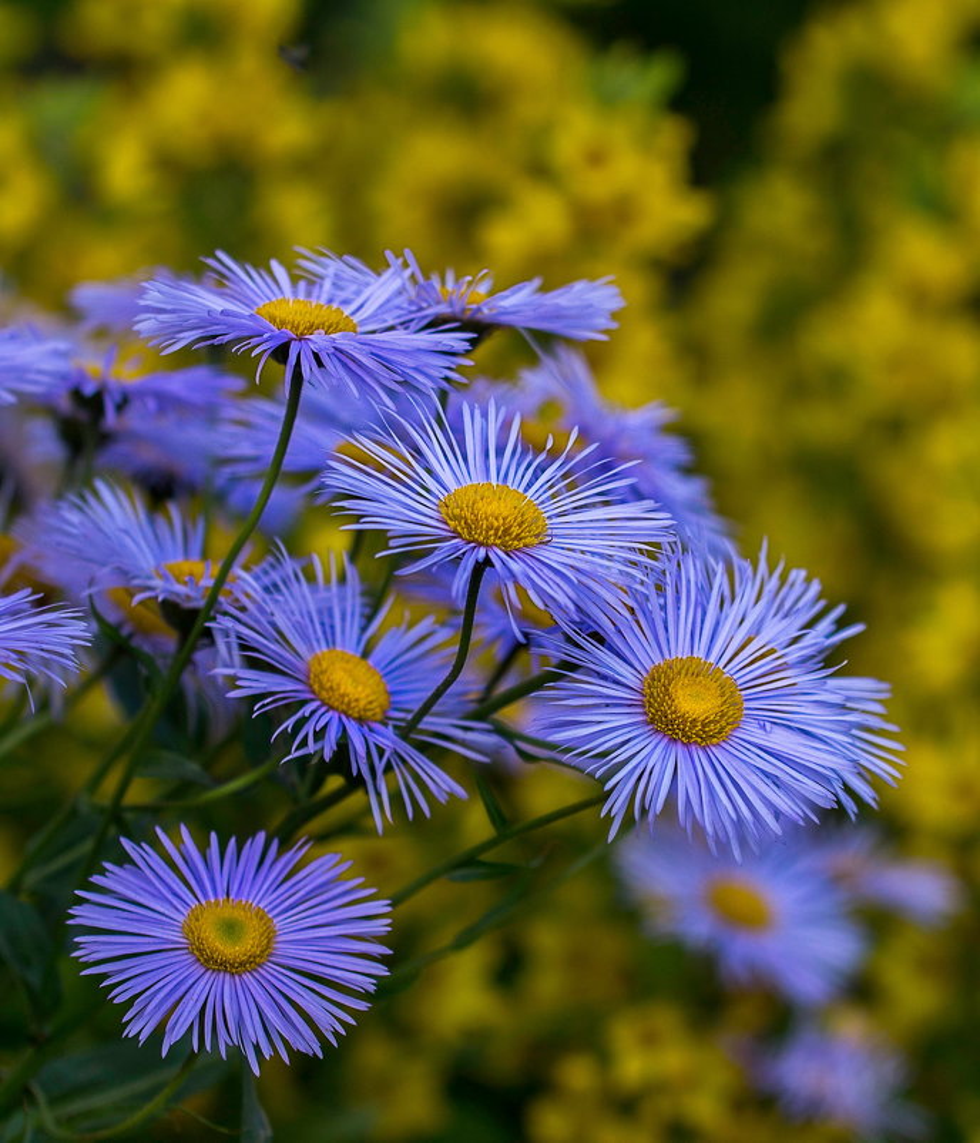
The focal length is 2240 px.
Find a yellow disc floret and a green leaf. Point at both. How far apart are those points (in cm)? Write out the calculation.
Yellow disc floret: at (494, 516), depth: about 30.0 cm
Green leaf: at (483, 871), depth: about 31.8 cm
Gap across the image: about 5.0 cm
Depth gap = 31.8 - 30.0 = 1.8 cm
Distance = sqrt(gap across the image^2 + depth gap^2) = sqrt(5.0^2 + 1.8^2) = 5.3 cm
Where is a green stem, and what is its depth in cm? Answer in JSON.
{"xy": [198, 622], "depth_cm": 29.0}
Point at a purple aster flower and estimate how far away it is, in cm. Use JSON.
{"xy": [717, 704], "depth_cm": 30.5}
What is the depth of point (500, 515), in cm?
30.1
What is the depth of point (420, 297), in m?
0.338
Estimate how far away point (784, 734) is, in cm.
30.3
